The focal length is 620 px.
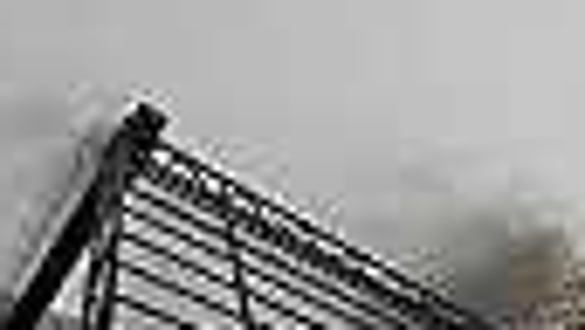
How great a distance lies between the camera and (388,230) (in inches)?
25.49

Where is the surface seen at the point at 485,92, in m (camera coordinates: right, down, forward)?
(0.188, -0.070, 0.601)

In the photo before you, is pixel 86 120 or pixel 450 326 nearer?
pixel 86 120

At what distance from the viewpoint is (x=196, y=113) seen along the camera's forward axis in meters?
0.56

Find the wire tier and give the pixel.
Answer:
[292, 299]

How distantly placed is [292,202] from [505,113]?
23.1cm

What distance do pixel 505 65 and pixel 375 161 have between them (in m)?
0.15

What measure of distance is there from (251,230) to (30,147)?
0.21 m

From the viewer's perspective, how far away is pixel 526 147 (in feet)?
2.08

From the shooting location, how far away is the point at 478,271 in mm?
691

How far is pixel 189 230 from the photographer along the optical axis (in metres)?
0.60

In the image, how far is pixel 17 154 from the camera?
53.5 cm

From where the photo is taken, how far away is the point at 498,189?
64.9 centimetres

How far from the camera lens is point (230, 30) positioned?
53.0 centimetres

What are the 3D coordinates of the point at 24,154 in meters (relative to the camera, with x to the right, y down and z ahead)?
(-0.230, -0.008, 0.537)

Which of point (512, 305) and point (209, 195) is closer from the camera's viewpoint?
point (209, 195)

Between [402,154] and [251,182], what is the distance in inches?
5.99

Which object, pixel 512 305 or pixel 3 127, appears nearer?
pixel 3 127
